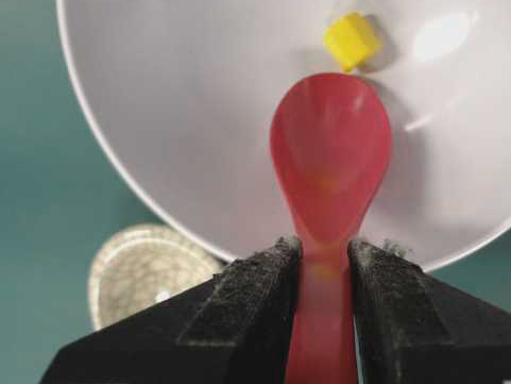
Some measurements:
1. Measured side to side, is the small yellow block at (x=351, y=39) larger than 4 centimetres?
Nope
